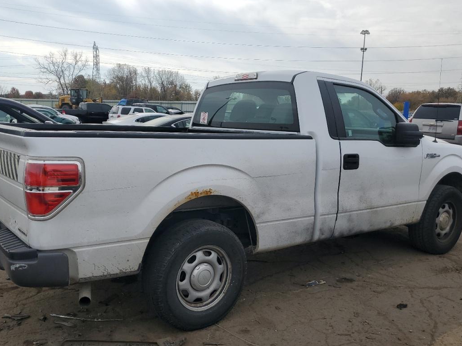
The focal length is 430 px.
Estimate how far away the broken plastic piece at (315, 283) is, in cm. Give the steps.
Opposite edges: (304, 285), (325, 281)
Actual span ≈ 20.7 cm
Apparent span = √((325 - 304)² + (285 - 281)²) = 21 px
Distance = focal length × actual span / apparent span = 430 × 20.7 / 21 = 423.9 cm
